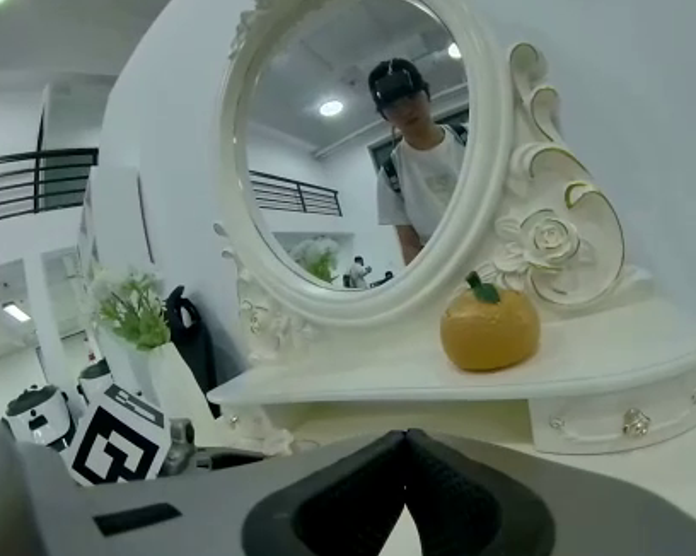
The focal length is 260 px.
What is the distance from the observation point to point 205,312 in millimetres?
868

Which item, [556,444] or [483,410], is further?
[483,410]

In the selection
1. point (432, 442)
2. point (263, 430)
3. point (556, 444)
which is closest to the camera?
point (432, 442)

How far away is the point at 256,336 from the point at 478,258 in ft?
1.444

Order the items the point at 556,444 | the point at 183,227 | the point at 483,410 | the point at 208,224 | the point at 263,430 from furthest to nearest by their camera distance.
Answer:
the point at 183,227 → the point at 208,224 → the point at 263,430 → the point at 483,410 → the point at 556,444

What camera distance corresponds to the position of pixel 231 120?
501mm

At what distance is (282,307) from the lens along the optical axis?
18.76 inches

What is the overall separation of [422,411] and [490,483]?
299 mm

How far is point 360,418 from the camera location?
36.7 cm

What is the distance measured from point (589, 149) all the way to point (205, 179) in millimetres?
890

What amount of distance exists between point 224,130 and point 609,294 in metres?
0.700

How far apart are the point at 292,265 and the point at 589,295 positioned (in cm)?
46.3

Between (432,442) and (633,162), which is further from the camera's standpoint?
(633,162)

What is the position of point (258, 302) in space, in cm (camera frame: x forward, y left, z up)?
(50.9, 17.6, -4.6)

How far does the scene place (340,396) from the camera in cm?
28.5

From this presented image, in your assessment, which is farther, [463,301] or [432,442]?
[463,301]

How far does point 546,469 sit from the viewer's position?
52mm

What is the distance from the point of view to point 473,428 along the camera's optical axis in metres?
0.242

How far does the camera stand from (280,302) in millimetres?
468

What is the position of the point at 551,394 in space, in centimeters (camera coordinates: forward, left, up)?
(14.0, -14.8, -8.7)

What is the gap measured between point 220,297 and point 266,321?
1.229ft

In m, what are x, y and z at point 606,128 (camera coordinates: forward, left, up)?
(0.178, -0.273, 0.182)

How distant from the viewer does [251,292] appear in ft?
1.695
